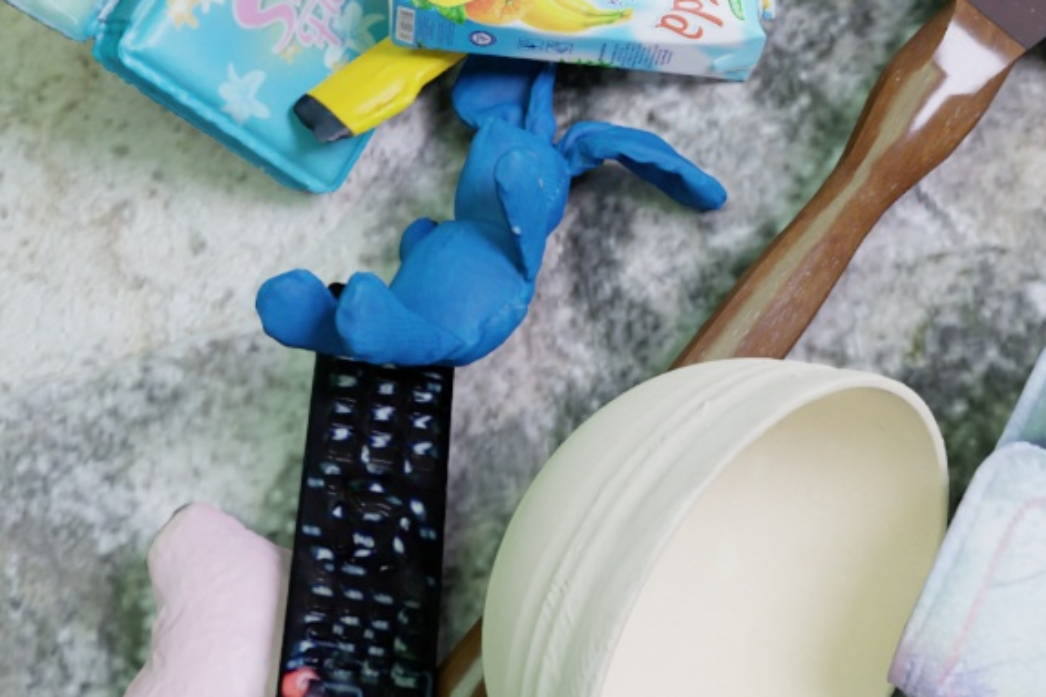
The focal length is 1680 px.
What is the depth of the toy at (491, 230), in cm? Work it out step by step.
Edges: (554, 64), (292, 347)
True size ≈ 12.3 cm
Apparent size = √((554 - 292)² + (347 - 64)²) = 386 px
Depth = focal length · true size / apparent size = 1680 · 12.3 / 386 = 53.5 cm
